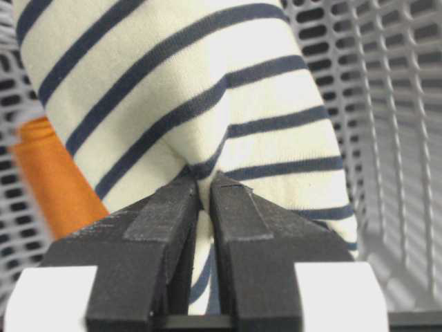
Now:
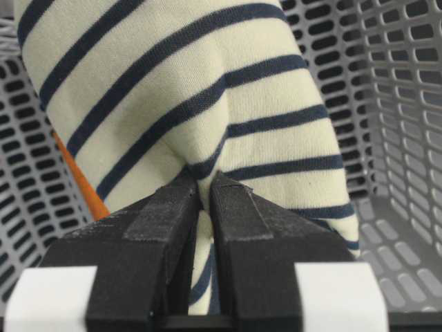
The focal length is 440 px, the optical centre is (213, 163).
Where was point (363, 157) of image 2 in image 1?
[352, 180]
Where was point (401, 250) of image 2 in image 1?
[393, 288]
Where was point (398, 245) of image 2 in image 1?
[389, 282]
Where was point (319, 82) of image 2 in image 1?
hidden
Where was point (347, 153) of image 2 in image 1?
hidden
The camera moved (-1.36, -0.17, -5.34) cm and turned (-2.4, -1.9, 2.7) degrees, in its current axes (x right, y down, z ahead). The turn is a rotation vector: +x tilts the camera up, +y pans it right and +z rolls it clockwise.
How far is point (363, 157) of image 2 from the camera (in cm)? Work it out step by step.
In image 1: (352, 180)
Lens distortion: small
Corrected for the turn = (352, 180) rotated by (2.4, 1.9, -2.7) degrees = (368, 155)
Disparity in x = 368 - 363 = 5 px, too small to triangulate
Depth ≈ 46.0 cm
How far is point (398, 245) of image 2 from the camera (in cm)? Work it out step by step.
In image 1: (389, 282)
Lens distortion: small
Corrected for the turn = (389, 282) rotated by (2.4, 1.9, -2.7) degrees = (409, 255)
Disparity in x = 409 - 398 = 11 px
Pixels from centre = 409 - 213 = 196 px
Depth = (focal length * move right - pixels from centre * move ahead) / disparity = (440 * (-1.36) - 196 * (-5.34)) / 11 = (-598.4 - (-1046.64)) / 11 = 448.24 / 11 = 40.7 cm
